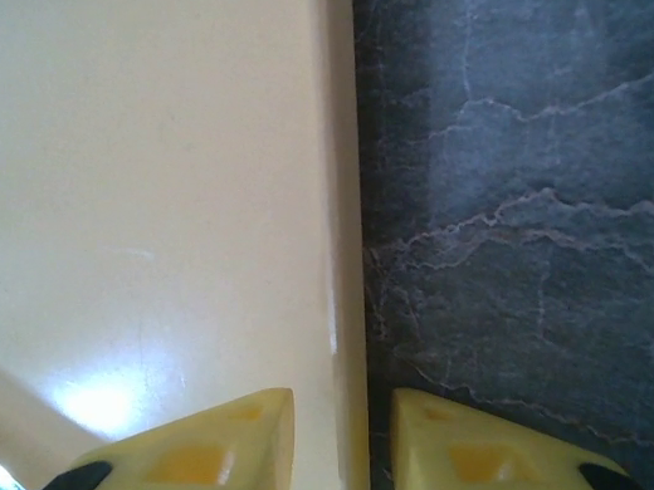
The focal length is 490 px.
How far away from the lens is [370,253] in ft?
0.276

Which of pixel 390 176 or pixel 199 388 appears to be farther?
pixel 199 388

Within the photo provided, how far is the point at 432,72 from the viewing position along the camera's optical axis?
67mm

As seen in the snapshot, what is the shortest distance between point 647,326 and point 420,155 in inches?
1.49

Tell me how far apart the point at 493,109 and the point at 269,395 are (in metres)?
0.058

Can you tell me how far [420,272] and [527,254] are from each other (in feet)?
0.057

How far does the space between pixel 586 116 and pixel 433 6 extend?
2.5 cm

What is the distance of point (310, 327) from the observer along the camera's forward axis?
95 millimetres

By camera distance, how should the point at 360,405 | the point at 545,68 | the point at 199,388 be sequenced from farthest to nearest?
the point at 199,388 → the point at 360,405 → the point at 545,68

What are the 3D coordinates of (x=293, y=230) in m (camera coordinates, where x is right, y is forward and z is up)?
(-0.006, 0.089, 0.003)

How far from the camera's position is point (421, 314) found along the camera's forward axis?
3.23 inches

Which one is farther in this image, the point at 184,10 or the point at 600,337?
the point at 184,10

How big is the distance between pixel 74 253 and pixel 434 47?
0.120 meters

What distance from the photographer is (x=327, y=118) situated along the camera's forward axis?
2.62 inches

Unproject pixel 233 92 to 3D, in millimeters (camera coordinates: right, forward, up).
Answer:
(-17, 86, 27)

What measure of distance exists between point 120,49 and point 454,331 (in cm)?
8.6

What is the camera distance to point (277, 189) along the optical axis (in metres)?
0.088

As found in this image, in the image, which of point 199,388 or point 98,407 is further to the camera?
point 98,407

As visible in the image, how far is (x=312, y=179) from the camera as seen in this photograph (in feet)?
0.269

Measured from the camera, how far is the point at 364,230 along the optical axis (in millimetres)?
83

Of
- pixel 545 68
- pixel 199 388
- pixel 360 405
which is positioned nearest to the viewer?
pixel 545 68

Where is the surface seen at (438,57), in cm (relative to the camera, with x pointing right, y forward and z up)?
(1.5, 6.6, 2.6)

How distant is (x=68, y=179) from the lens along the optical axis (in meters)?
0.131
